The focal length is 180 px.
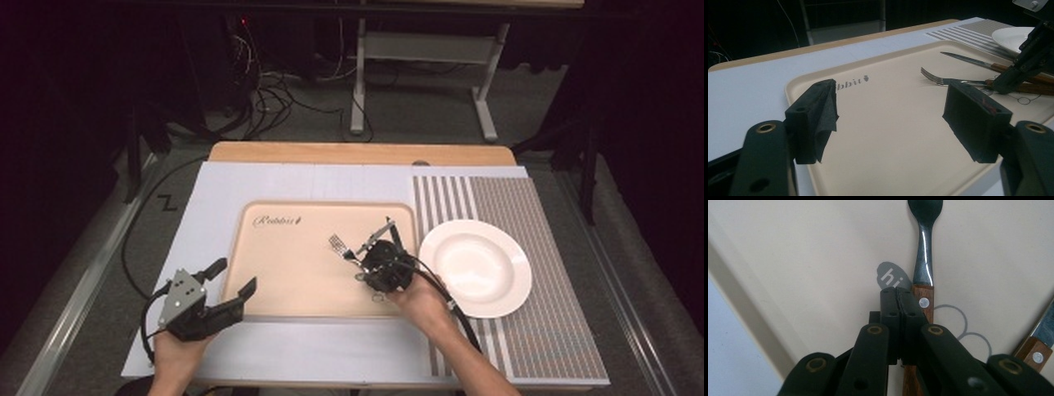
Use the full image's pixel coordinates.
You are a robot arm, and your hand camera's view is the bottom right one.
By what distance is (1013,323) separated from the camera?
110mm

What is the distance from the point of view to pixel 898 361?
0.104 m

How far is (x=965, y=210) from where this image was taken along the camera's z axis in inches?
4.71

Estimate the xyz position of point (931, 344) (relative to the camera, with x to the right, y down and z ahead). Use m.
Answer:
(0.017, 0.016, 0.060)

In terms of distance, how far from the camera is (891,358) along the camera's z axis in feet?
0.238

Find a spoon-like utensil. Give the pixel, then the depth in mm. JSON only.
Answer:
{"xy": [924, 245], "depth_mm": 115}

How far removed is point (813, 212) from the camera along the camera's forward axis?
12.0 cm

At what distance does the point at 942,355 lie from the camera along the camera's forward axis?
5.4 centimetres

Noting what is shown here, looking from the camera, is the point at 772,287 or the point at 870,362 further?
the point at 772,287

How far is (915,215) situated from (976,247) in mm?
46

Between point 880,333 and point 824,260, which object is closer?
point 880,333

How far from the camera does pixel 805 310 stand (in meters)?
0.112

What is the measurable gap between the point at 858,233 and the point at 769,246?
0.060 meters

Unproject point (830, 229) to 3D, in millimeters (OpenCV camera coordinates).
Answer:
(-34, -45, 118)

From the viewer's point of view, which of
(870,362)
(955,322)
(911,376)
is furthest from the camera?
(955,322)

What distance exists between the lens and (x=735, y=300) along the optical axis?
0.346ft

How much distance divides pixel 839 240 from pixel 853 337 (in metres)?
0.064

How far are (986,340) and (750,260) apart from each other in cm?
15.9
